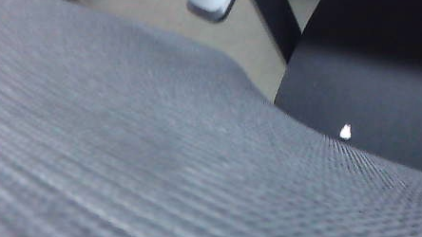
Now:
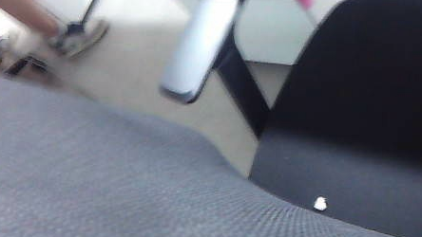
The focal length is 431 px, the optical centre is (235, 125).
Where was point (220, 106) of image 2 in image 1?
[244, 30]
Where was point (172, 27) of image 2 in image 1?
out of view
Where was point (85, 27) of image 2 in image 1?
out of view
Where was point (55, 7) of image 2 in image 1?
out of view
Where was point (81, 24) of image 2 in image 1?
out of view
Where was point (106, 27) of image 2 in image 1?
out of view
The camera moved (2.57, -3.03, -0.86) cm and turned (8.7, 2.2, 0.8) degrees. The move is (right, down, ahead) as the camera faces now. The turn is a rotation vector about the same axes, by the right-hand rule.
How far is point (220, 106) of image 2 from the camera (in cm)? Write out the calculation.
Same point in image 1: (244, 30)
Lens distortion: small
With the camera's turn undone = (244, 30) rotated by (-8.7, -2.2, -0.8) degrees = (227, 97)
Parallax in y = 97 - 106 = -9 px, too small to triangulate
Estimated depth ≈ 144.5 cm
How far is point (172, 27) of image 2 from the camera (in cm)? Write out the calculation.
Same point in image 1: out of view, so can't triangulate
Estimated depth ≈ 180.7 cm
